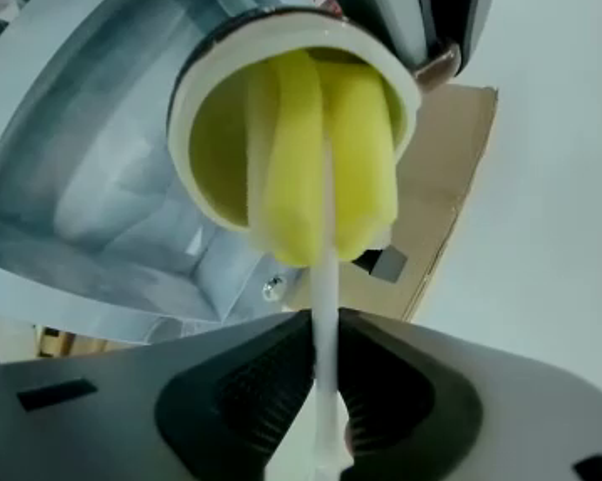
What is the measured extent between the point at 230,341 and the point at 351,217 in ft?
0.20

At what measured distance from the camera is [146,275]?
381 millimetres

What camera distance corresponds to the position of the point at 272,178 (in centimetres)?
9.3

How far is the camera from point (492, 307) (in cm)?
33.7

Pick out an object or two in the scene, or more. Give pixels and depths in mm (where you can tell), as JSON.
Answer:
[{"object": "cup", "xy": [197, 126], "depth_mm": 75}, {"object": "sink basin", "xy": [79, 178]}]

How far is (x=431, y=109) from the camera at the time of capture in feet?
1.47

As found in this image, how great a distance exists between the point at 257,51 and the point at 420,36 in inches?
2.65

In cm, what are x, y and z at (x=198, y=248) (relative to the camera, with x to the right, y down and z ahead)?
(-18.9, 1.9, 46.7)

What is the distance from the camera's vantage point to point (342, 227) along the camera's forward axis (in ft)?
0.33

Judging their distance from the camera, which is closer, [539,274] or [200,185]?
[200,185]

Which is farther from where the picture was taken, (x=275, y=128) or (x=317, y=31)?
(x=275, y=128)

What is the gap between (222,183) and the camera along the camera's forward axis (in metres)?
0.09

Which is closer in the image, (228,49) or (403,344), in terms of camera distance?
(228,49)

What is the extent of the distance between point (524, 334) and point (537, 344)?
0.03 m

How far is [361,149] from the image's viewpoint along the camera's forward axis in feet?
0.30

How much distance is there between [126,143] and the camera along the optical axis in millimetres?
280

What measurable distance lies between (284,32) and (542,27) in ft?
2.71

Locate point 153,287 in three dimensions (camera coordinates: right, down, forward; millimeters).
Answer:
(-217, 76, 363)
